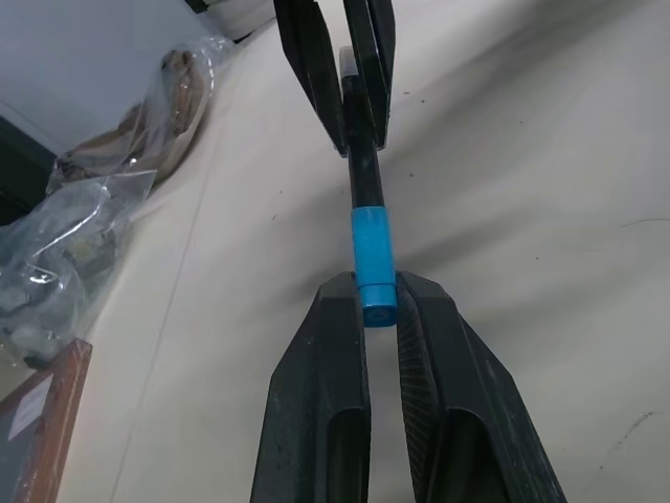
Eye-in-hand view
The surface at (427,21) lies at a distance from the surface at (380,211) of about 11.1 inches.
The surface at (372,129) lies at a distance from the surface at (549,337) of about 3.5 inches.
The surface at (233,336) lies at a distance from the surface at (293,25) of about 6.3 inches.
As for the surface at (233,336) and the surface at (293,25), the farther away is the surface at (233,336).
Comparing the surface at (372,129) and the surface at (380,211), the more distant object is the surface at (372,129).
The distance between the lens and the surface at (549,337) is 5.1 inches.
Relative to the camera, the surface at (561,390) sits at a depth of 4.7 inches.
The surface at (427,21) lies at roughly 12.6 inches from the camera.
